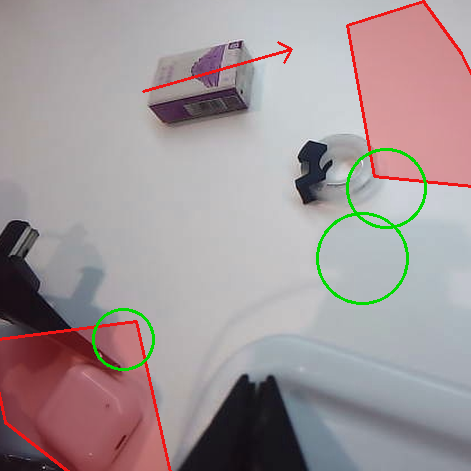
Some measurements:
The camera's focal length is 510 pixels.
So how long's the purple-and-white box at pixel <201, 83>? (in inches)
It's about 3.2 inches long.
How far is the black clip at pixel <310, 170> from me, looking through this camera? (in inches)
It's 12.7 inches away.
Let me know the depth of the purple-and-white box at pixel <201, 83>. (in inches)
I'd say 15.4 inches.
